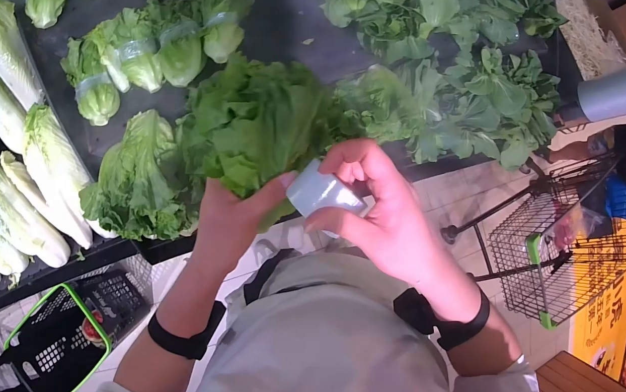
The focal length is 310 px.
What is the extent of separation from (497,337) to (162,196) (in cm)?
52.3

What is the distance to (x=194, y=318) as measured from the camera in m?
0.298

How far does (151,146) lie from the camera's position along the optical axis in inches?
18.33

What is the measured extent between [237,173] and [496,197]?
1710 millimetres

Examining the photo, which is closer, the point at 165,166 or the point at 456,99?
the point at 165,166

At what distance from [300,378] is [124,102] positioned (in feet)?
1.921

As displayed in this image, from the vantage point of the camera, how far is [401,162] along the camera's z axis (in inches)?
28.18

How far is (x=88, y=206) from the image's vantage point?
50.4 cm

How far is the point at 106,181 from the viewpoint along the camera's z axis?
514mm

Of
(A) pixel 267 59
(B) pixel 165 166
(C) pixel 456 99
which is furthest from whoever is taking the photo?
(C) pixel 456 99

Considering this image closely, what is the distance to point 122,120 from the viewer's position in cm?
52.5

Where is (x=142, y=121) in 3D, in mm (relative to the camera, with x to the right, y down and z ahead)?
(-301, -146, 490)

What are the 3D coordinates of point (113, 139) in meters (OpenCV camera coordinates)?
(-0.395, -0.130, 0.528)

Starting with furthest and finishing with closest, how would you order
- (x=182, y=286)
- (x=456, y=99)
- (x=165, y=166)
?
(x=456, y=99)
(x=165, y=166)
(x=182, y=286)

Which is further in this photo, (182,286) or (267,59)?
(267,59)

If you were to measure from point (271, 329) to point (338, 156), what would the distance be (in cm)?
20.6

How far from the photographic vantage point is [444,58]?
61.4 cm

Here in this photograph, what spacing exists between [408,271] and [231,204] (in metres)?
0.185

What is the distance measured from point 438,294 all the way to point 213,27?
0.541 meters

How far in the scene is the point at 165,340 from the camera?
0.295m

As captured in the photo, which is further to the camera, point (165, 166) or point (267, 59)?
point (267, 59)

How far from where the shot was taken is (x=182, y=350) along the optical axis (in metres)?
0.301

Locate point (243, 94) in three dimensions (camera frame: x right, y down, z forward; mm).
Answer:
(-60, -93, 266)
